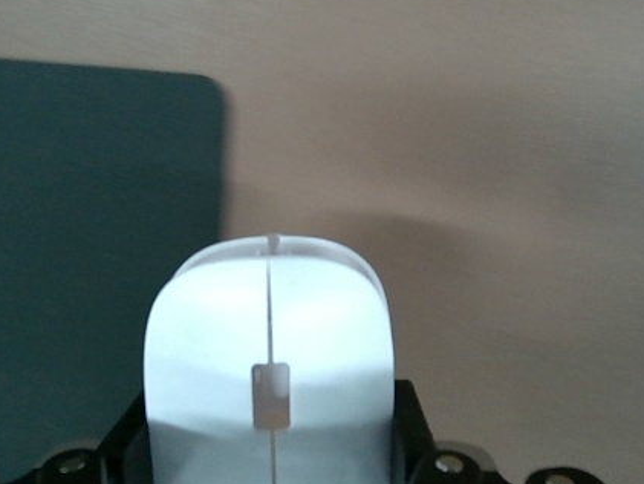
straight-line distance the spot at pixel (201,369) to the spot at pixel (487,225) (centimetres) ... 11
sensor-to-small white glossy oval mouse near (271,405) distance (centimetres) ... 14
